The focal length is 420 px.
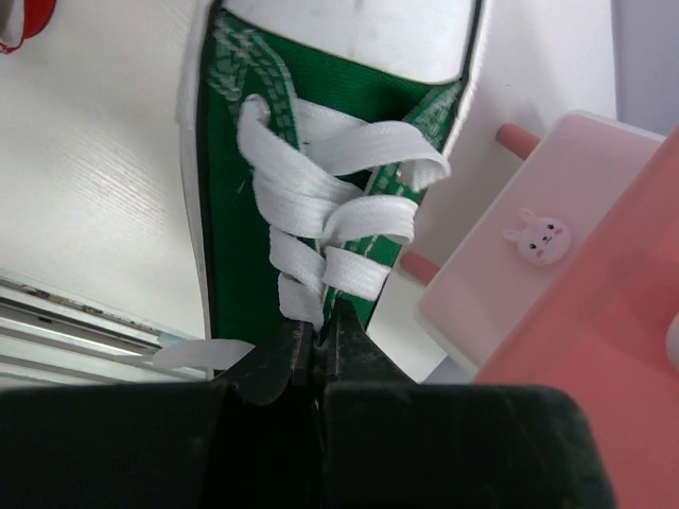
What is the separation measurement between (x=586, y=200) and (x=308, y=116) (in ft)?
1.399

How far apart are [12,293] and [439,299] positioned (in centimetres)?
43.8

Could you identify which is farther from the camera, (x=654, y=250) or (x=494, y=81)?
(x=494, y=81)

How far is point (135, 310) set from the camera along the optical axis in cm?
43.0

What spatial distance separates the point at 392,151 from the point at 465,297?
0.414 metres

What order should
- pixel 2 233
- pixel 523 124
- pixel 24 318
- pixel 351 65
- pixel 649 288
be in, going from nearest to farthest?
pixel 351 65 < pixel 649 288 < pixel 2 233 < pixel 24 318 < pixel 523 124

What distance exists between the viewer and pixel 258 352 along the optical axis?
94 millimetres

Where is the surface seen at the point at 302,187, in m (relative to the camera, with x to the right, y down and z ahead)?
(-0.011, -0.020, 0.113)

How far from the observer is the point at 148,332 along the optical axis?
1.488ft

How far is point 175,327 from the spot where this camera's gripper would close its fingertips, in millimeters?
375

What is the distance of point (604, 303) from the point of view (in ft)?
0.769

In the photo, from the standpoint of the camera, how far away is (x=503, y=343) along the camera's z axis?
274mm

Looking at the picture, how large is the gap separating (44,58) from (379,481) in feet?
1.189

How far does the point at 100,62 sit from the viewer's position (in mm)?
300

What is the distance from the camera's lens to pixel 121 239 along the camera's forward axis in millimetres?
380

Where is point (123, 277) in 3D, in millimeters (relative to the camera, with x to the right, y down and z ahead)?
(-213, 16, 402)

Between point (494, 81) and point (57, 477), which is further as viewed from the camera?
point (494, 81)

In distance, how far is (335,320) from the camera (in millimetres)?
118

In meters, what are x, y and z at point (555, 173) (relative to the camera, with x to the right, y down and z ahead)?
(0.247, -0.101, 0.478)

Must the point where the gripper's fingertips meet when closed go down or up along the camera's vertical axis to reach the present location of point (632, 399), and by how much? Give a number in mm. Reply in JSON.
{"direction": "down", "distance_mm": 56}

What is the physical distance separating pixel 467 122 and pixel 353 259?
48.8 cm

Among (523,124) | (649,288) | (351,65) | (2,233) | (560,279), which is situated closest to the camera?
(351,65)

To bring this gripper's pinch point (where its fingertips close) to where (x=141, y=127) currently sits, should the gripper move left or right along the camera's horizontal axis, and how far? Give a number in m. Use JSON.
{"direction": "left", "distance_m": 0.159}

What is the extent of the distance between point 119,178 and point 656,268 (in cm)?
38.9

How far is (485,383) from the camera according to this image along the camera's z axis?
10.36 inches

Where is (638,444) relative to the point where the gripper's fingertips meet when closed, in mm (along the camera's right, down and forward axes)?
(155, 77, 58)

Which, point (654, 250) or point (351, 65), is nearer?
point (351, 65)
